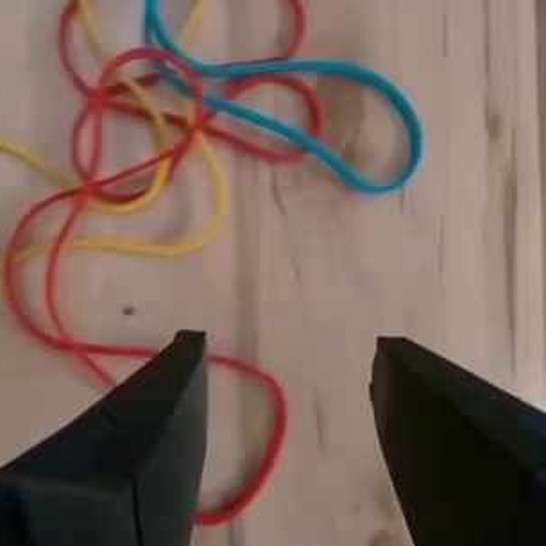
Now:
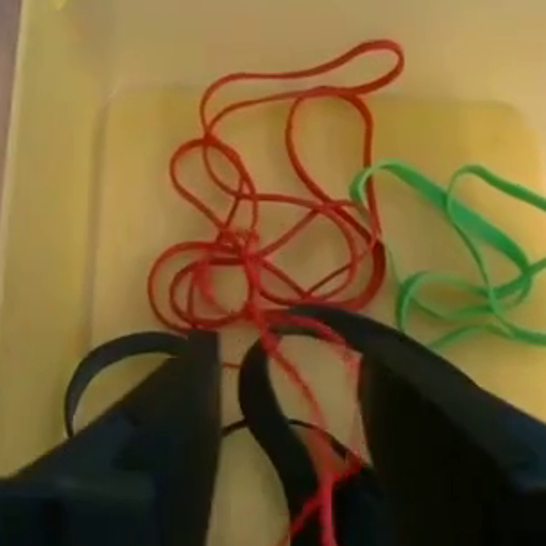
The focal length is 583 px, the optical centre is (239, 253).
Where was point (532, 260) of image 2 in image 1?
out of view
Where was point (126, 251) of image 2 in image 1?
out of view
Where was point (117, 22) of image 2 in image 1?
out of view
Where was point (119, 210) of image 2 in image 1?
out of view
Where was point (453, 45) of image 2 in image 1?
out of view
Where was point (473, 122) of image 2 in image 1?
out of view
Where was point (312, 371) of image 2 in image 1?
out of view
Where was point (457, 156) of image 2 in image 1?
out of view
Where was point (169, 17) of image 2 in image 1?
out of view
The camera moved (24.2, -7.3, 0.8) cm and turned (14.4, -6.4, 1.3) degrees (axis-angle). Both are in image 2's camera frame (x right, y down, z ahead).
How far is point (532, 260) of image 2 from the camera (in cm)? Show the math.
Match in image 1: out of view, so can't triangulate
Estimated depth ~ 20.3 cm
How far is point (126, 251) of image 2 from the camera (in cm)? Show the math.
Match in image 1: out of view, so can't triangulate
Estimated depth ~ 19.4 cm
